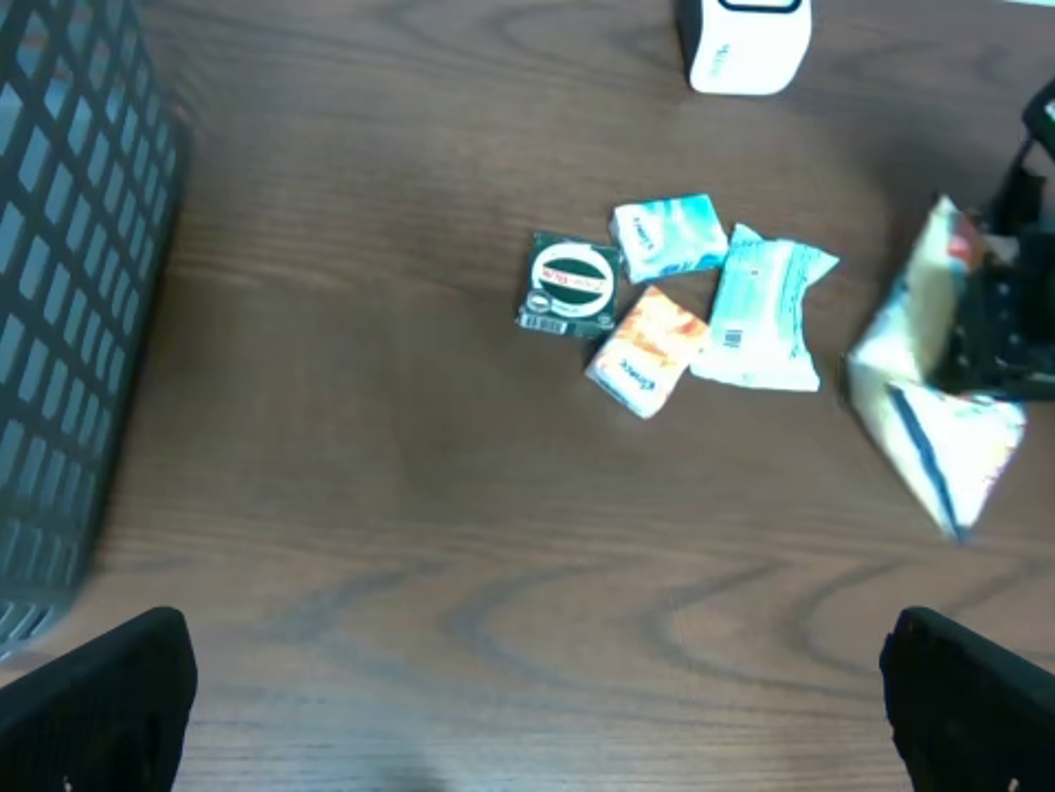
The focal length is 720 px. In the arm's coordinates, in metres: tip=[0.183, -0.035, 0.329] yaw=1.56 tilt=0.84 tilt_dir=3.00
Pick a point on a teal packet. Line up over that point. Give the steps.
Teal packet: pixel (671, 238)
Going straight down, the gripper lands at: (442, 669)
Gap right in the picture ≈ 0.142 m
Gap up in the picture ≈ 0.281 m
Picture right, in the arm's axes = (cos(yaw), sin(yaw)) = (cos(1.56), sin(1.56)) = (0.011, 1.000)
Picture up, in the arm's axes = (-sin(yaw), cos(yaw)) = (-1.000, 0.011)
Move = gap right × picture right + gap up × picture up = 0.142 × (0.011, 1.000) + 0.281 × (-1.000, 0.011) = (-0.279, 0.145) m
Target = tip + move = (0.183, -0.035) + (-0.279, 0.145) = (-0.096, 0.110) m
Length of the move = √((-0.279)² + 0.145²) = 0.314 m
Lined up before the move (within 0.02 m)? 0.314 ≥ 0.02, so no
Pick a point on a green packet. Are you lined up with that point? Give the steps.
Green packet: pixel (574, 273)
Going straight down, the gripper lands at: (442, 669)
Gap right in the picture ≈ 0.074 m
Gap up in the picture ≈ 0.250 m
Picture right, in the arm's axes = (cos(yaw), sin(yaw)) = (cos(1.56), sin(1.56)) = (0.011, 1.000)
Picture up, in the arm's axes = (-sin(yaw), cos(yaw)) = (-1.000, 0.011)
Move = gap right × picture right + gap up × picture up = 0.074 × (0.011, 1.000) + 0.250 × (-1.000, 0.011) = (-0.249, 0.077) m
Target = tip + move = (0.183, -0.035) + (-0.249, 0.077) = (-0.066, 0.042) m
Length of the move = √((-0.249)² + 0.077²) = 0.261 m
Lined up (within 0.02 m)? 0.261 ≥ 0.02, so no
